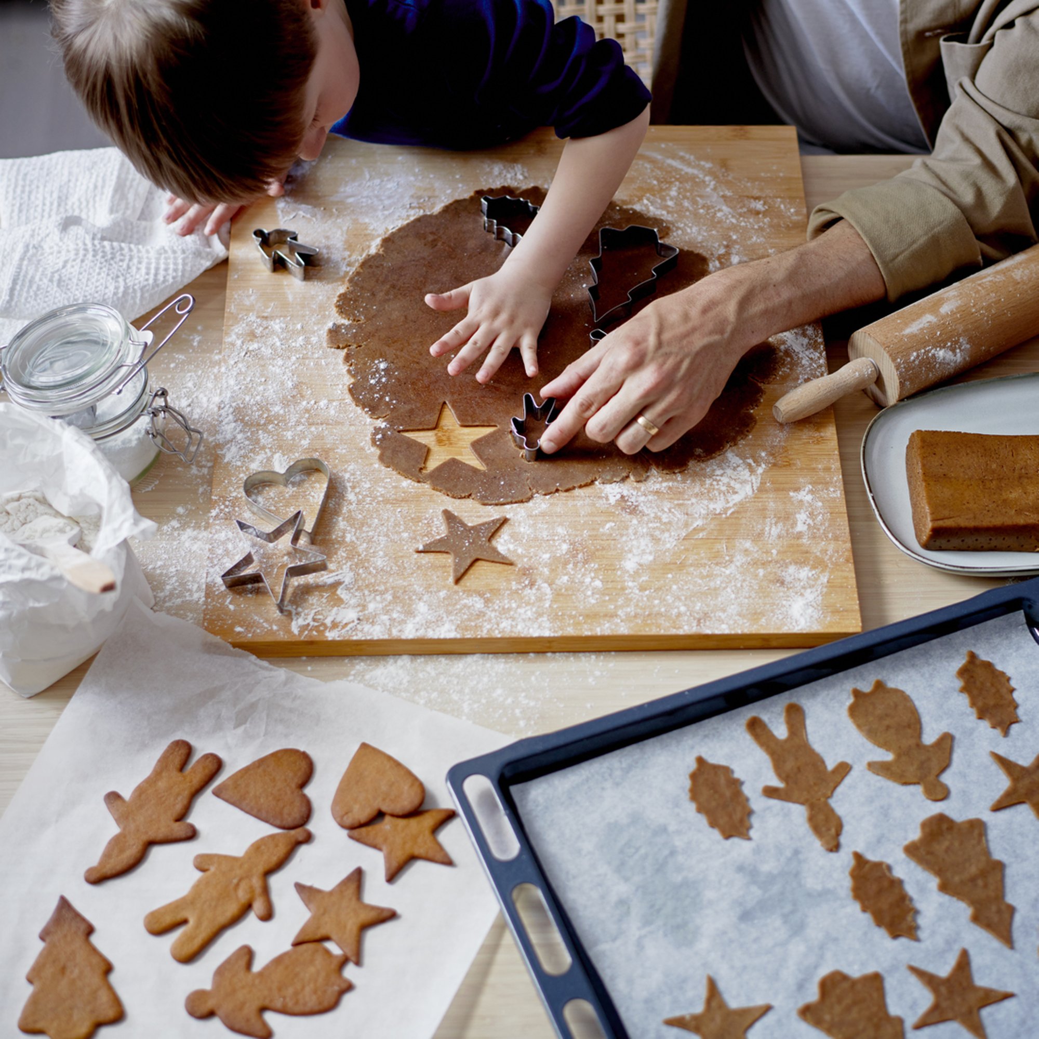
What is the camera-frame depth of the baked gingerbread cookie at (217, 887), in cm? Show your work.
Opposite edges: (144, 925), (310, 838)
Real size parallel to the image plane ≈ 15.9 cm
Apparent size = √((310 - 144)² + (925 - 838)²) = 187 px
Focal length ≈ 890 px
Depth = focal length × real size / apparent size = 890 × 15.9 / 187 = 75.7 cm
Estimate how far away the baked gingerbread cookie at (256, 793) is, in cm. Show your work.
Opposite edges: (212, 793), (305, 794)
Real size parallel to the image plane ≈ 8.4 cm
Apparent size = √((305 - 212)² + (794 - 793)²) = 93 px
Depth = focal length × real size / apparent size = 890 × 8.4 / 93 = 80.4 cm
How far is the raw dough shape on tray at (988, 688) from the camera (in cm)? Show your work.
Opposite edges: (956, 673), (1019, 720)
Real size parallel to the image plane ≈ 7.3 cm
Apparent size = √((1019 - 956)² + (720 - 673)²) = 79 px
Depth = focal length × real size / apparent size = 890 × 7.3 / 79 = 82.2 cm
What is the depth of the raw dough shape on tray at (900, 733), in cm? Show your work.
Opposite edges: (847, 712), (950, 760)
Real size parallel to the image plane ≈ 10.2 cm
Apparent size = √((950 - 847)² + (760 - 712)²) = 114 px
Depth = focal length × real size / apparent size = 890 × 10.2 / 114 = 79.6 cm
